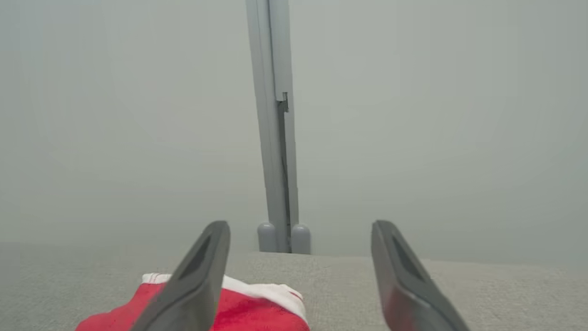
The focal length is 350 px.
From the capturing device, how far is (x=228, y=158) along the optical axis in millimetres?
689

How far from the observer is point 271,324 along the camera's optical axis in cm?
21.3

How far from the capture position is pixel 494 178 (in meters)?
0.610

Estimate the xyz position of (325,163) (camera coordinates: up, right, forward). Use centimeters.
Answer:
(0.3, 5.7, 66.0)

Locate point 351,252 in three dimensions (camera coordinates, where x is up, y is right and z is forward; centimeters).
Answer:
(-17.9, 11.5, 71.0)

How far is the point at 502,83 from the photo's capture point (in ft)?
1.849

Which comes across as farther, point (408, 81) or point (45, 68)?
point (45, 68)

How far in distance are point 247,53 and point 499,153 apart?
18.03 inches

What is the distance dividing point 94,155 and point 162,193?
161mm

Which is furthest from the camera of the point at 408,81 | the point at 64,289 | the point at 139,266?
the point at 408,81

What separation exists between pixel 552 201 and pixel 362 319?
51.3 centimetres

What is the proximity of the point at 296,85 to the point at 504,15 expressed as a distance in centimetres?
32.9

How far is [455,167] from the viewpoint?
0.618m

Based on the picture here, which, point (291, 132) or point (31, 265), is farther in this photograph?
point (291, 132)

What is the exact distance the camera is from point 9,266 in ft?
1.282

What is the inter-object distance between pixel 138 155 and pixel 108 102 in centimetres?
11.4

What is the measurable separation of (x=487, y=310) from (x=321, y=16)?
18.86 inches

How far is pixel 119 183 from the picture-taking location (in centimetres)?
75.0

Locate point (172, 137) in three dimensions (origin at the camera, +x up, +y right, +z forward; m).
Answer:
(0.053, -0.237, 0.694)

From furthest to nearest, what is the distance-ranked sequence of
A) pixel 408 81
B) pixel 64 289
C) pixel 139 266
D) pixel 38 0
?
1. pixel 38 0
2. pixel 408 81
3. pixel 139 266
4. pixel 64 289

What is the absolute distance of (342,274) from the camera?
35.4 centimetres

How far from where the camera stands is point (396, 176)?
64.2 cm

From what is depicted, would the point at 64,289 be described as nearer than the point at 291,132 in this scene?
Yes
